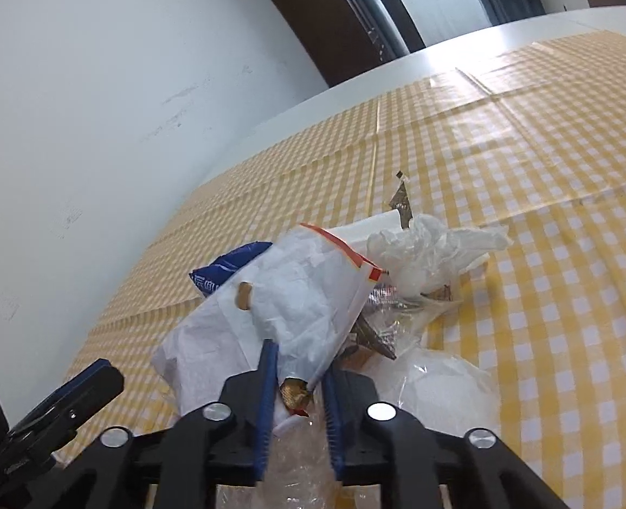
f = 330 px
Query: For this image, is the camera closer to the yellow-and-white checked tablecloth at pixel (570, 263) or not, when compared with the spot at (238, 352)? True or false?
Result: false
Query: For this image, is the camera closer to the spot at (347, 13) or not, when compared with the spot at (342, 420)? True or false?
Result: false
Query: For this image, is the camera closer to the spot at (231, 164) or not, when compared with the spot at (573, 212)? True or false?
Result: false
Query: For this image, is the camera closer to the spot at (191, 148) or not, when compared with the spot at (279, 146)? True or false?
Result: false
Query: The yellow-and-white checked tablecloth at pixel (570, 263) is how far from the spot at (279, 146) in millimetres?
Result: about 675 mm
Query: How long would a straight line from the spot at (231, 164) to the spot at (347, 13) be in millimetres?
Result: about 1691 mm
Query: Estimate, in the real 3D scene, the distance from the spot at (238, 352) to the spot at (191, 148). Answer in millimetres.
Result: about 1036 mm
